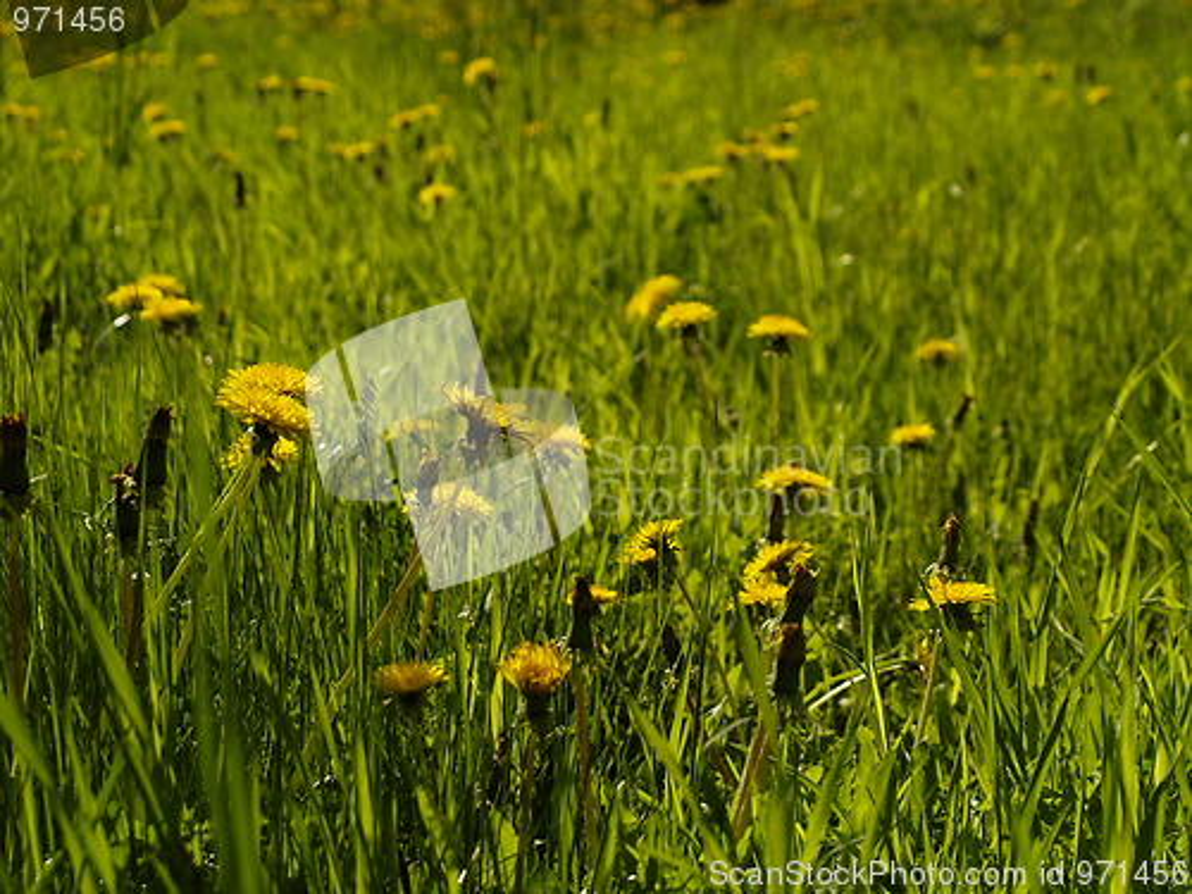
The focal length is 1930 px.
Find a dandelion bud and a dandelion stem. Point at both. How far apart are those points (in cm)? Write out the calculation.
Dandelion bud: pixel (156, 451), depth: about 84.2 cm
Dandelion stem: pixel (368, 644), depth: about 81.4 cm
Difference across the image: about 12.6 cm
Depth difference = 84.2 - 81.4 = 2.8 cm
Distance = sqrt(difference across the image^2 + depth difference^2) = sqrt(12.6^2 + 2.8^2) = 12.9 cm
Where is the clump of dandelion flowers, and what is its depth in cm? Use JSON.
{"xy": [268, 399], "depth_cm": 83.3}
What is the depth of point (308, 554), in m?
0.91
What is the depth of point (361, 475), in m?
1.05
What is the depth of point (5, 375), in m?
1.01
